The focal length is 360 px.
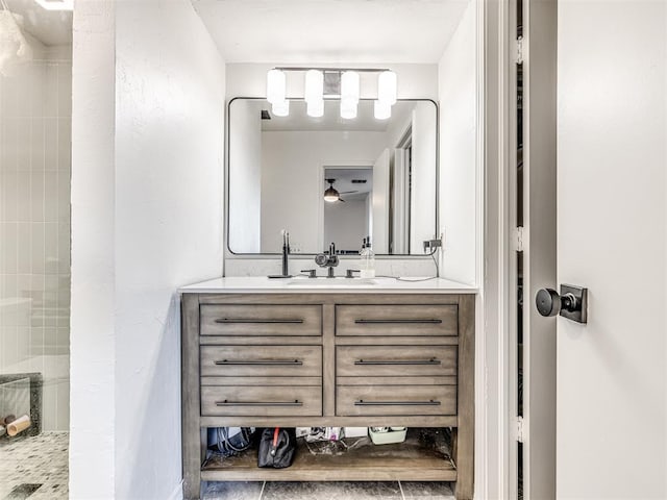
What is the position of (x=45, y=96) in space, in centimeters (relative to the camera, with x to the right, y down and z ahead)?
(-107, -57, 133)

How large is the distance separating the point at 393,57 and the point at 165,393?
83.7 inches

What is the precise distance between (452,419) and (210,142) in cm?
182

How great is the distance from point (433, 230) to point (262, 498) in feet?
5.34

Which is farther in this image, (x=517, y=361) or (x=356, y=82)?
(x=356, y=82)

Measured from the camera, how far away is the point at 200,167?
5.97 ft

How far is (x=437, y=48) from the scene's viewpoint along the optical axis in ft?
6.76

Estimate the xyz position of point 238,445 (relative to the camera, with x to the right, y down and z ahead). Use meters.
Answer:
(-0.45, 0.93, 1.71)

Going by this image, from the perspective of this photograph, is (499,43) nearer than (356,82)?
Yes

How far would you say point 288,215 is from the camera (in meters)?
2.24

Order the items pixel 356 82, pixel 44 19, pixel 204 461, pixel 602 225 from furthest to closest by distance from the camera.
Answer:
1. pixel 356 82
2. pixel 204 461
3. pixel 44 19
4. pixel 602 225

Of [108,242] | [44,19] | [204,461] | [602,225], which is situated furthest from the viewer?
[204,461]

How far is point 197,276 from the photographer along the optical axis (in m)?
1.77

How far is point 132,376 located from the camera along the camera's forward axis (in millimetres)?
1173

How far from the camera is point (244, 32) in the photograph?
76.2 inches

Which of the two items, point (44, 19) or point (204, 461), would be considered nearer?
point (44, 19)

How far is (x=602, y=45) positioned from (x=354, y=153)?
1.64 m

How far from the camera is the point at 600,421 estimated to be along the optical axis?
669 mm

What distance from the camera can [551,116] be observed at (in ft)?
3.98

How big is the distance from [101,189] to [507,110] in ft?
4.72

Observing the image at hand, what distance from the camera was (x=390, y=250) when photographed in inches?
88.0

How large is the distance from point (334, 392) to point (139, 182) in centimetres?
109

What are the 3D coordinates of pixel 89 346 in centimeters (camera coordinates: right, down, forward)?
(-73, 29, 107)
